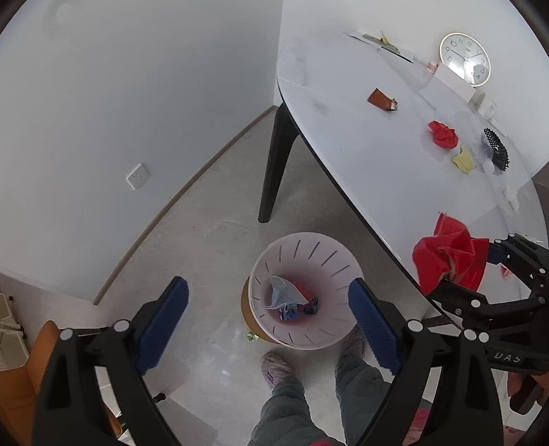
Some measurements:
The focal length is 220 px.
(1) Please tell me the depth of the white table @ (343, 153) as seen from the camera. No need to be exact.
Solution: approx. 297 millimeters
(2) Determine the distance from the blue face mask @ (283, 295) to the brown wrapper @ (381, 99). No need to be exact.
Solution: approx. 557 millimeters
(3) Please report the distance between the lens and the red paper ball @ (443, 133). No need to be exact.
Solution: approx. 326 millimeters
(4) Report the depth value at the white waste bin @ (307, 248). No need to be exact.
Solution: approx. 539 millimeters
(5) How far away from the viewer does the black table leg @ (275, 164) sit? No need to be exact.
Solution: approx. 660 millimeters
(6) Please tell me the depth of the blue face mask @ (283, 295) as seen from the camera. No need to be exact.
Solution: approx. 606 millimeters
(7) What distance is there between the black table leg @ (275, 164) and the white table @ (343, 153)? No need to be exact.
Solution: approx. 383 millimeters
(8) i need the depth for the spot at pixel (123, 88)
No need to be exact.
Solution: approx. 465 millimeters
